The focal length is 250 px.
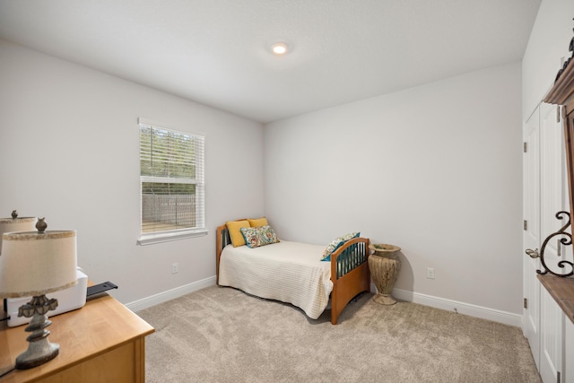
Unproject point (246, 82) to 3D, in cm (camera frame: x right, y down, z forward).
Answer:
(-46, -124, 290)

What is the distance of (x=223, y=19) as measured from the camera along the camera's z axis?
186 centimetres

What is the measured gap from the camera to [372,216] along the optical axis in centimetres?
332

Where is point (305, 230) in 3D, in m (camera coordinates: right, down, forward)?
(0.29, 0.61, 4.00)

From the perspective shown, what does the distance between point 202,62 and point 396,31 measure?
1733mm

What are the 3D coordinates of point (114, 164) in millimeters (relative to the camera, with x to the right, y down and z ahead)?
(-1827, -285, 2693)

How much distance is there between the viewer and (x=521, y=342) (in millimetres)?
2174

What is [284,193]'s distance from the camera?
4250 millimetres

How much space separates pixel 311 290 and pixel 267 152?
2.58 m

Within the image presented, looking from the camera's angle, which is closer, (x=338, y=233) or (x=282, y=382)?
(x=282, y=382)

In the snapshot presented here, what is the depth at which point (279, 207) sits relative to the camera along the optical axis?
14.2 feet

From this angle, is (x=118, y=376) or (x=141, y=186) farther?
(x=141, y=186)

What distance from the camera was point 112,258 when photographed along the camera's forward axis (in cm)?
266

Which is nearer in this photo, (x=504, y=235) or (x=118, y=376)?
(x=118, y=376)

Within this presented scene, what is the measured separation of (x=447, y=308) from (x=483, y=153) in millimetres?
1688

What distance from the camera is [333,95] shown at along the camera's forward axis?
3283 millimetres

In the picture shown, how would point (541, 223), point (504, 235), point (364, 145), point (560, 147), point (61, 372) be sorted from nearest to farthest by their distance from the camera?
point (61, 372) → point (560, 147) → point (541, 223) → point (504, 235) → point (364, 145)

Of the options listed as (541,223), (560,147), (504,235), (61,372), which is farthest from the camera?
(504,235)

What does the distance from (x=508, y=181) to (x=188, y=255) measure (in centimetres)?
369

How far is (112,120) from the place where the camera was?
268 centimetres

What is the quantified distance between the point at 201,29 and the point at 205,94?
1.29 metres

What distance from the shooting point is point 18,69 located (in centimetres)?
214

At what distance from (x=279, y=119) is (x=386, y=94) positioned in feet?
5.81
